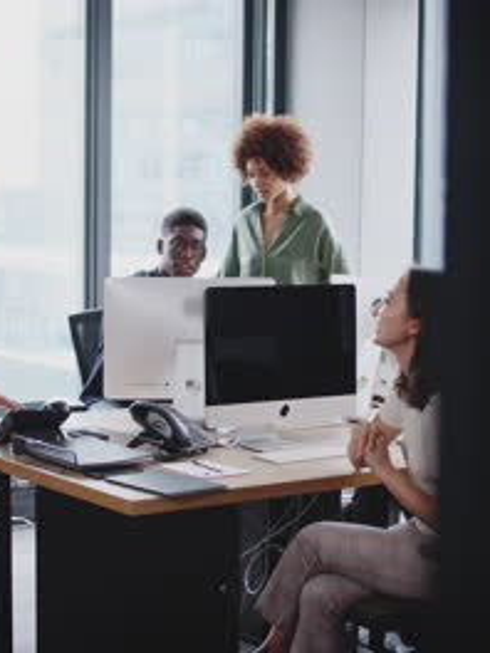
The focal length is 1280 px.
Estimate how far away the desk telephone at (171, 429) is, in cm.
304.1
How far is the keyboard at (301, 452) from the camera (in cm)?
303.1
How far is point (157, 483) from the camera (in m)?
2.61
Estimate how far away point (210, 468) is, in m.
2.85
